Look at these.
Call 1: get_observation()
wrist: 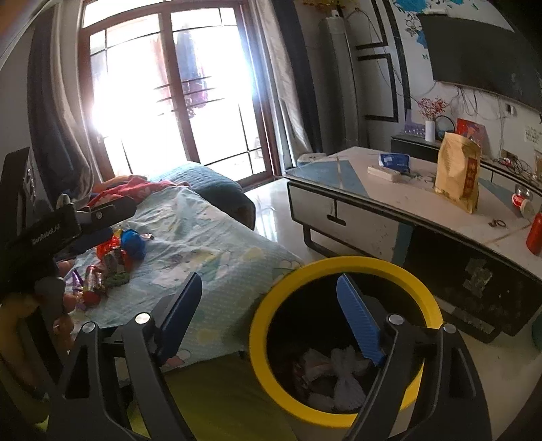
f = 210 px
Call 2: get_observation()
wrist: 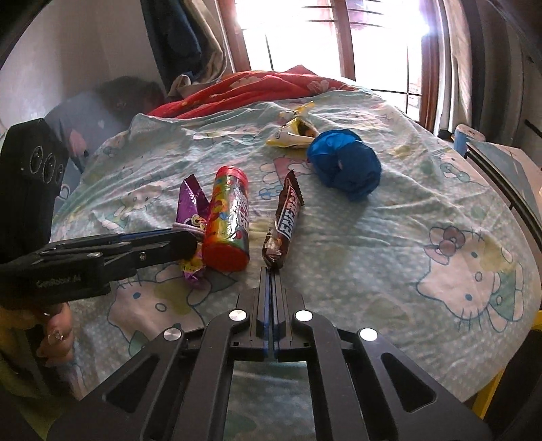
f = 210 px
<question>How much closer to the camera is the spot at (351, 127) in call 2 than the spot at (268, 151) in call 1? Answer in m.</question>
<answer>1.88 m</answer>
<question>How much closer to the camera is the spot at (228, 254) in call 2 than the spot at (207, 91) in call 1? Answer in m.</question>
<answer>1.49 m</answer>
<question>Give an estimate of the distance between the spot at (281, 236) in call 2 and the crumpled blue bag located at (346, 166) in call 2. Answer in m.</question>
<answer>0.08 m</answer>
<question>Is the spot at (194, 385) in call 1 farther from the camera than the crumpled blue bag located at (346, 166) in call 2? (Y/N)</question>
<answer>Y</answer>
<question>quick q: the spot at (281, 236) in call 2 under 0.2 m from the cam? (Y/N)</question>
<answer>Y</answer>
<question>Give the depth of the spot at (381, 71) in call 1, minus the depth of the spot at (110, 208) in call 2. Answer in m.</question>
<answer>1.30 m</answer>
